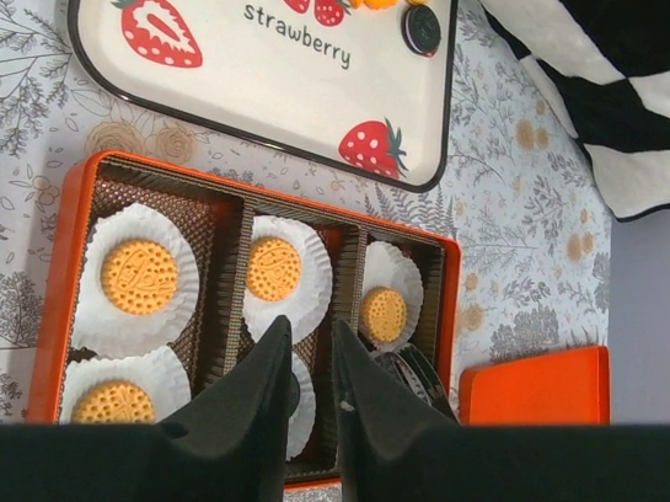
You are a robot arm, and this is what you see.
If you nudge a selection box from the yellow cookie at pixel (273, 270) to the orange lid on this image using arrow keys, do you press left or right?
Options: right | left
-> right
If I poke the strawberry-print tray at pixel (225, 42) on its right side, will it slide toward the centre of the photo?
Options: yes | no
-> no
For a narrow frame that holds only half the photo, left or right, which half should go in so the orange lid is included?
Options: left | right
-> right
In pixel coordinates, is x of the yellow cookie at pixel (273, 270) minus x of the orange-yellow cookie at pixel (139, 270) negative or positive?
Options: negative | positive
-> positive
When adding a border on one side to centre the strawberry-print tray at pixel (225, 42), which side gets the border, left or right?
Options: right | left
-> left
With only the camera's flash as light, would the yellow cookie at pixel (273, 270) receive more flash light than the orange lid?
Options: no | yes
-> yes
